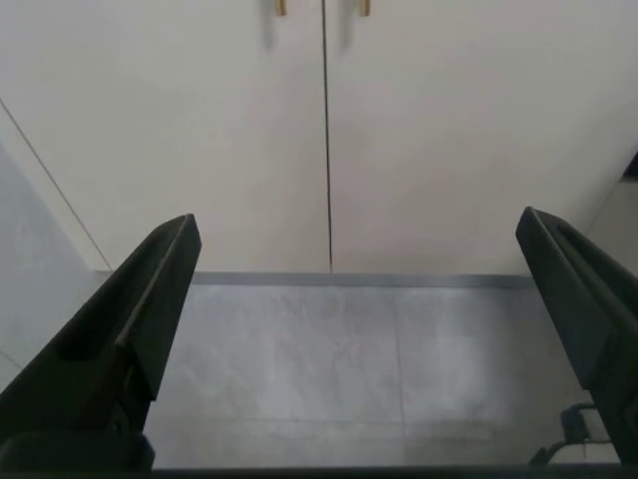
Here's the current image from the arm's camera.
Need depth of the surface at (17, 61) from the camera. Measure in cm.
approx. 53.6 cm
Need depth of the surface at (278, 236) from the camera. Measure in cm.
approx. 76.5 cm
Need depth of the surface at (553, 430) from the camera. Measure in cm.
approx. 75.4 cm
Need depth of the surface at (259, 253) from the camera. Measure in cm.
approx. 80.3 cm
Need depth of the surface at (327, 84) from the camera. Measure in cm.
approx. 53.8 cm
